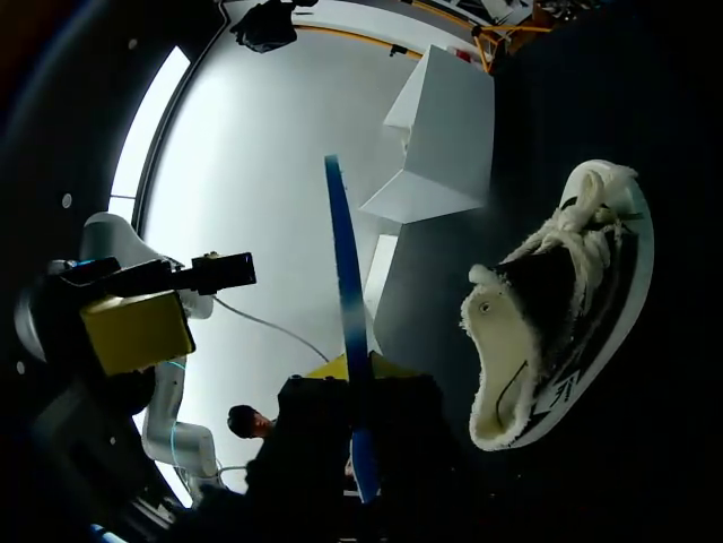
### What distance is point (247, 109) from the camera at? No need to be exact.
About 1.27 metres.

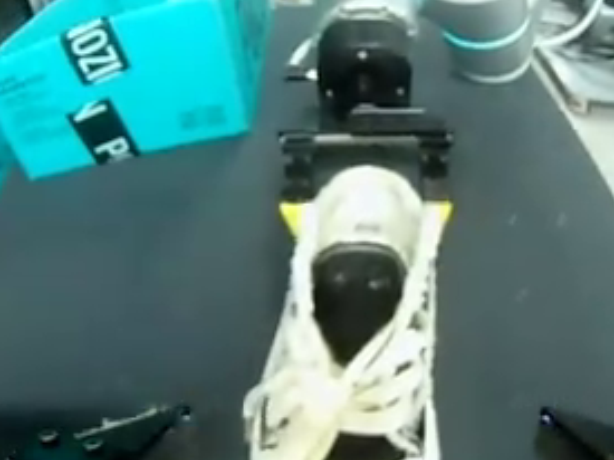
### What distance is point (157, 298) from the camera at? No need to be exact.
About 0.35 metres.

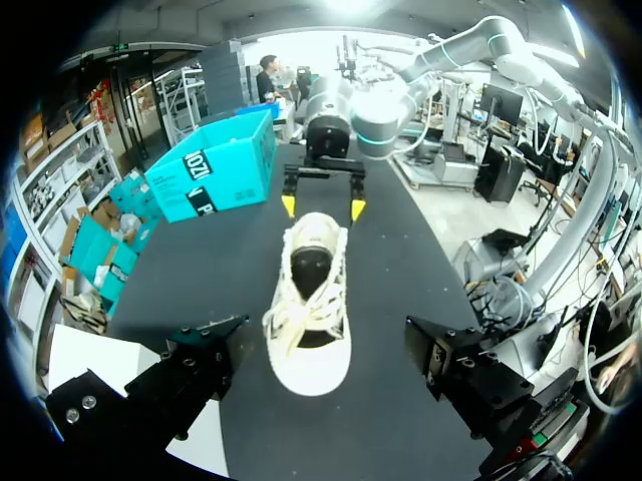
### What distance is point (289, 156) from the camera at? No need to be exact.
About 0.65 metres.

